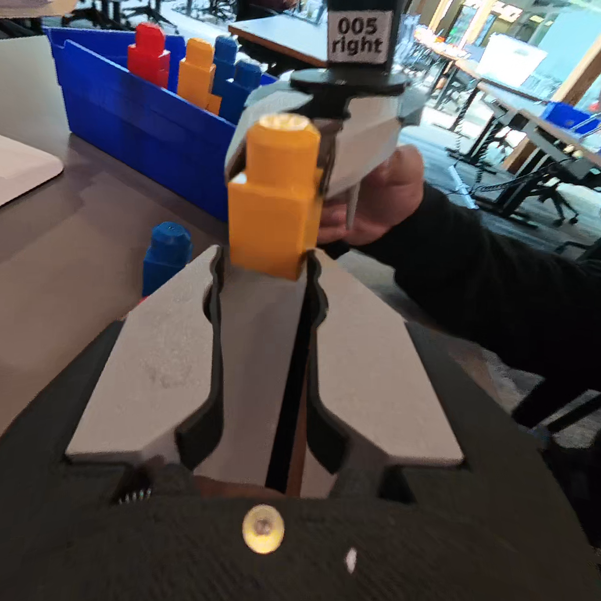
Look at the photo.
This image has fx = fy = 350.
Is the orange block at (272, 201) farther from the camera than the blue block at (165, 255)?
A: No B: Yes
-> A
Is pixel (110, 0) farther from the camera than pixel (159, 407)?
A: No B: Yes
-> B
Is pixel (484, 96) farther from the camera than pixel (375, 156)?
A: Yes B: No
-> A
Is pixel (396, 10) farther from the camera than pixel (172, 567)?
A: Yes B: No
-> A
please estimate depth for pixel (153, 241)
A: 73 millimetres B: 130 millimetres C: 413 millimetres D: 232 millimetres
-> D
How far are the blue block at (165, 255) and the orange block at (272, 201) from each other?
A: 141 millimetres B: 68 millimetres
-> A
